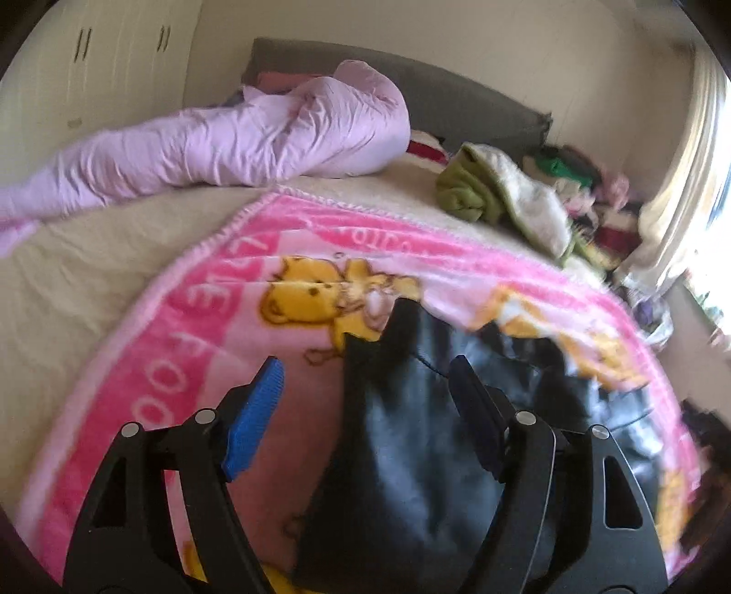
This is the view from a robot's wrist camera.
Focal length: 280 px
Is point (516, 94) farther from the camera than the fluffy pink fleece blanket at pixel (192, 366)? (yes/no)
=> yes
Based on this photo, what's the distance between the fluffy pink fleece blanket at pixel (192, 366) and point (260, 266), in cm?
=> roughly 16.4 cm
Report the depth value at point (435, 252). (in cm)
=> 50.1 cm, roughly.
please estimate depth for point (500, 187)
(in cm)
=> Around 70.2 cm.
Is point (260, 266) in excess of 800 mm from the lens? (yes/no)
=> no
